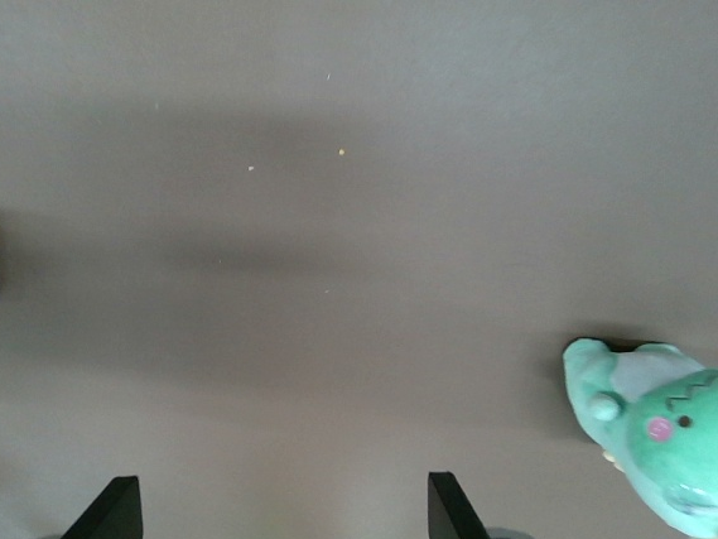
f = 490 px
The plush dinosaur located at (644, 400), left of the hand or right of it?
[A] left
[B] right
[B]
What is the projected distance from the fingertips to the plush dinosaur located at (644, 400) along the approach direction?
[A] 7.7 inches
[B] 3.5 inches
[A]
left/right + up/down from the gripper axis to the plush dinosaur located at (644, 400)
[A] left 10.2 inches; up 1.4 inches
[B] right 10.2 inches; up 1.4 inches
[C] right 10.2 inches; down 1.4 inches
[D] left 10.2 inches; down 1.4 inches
[C]
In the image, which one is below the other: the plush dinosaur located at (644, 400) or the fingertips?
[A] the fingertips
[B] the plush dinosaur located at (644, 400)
[A]
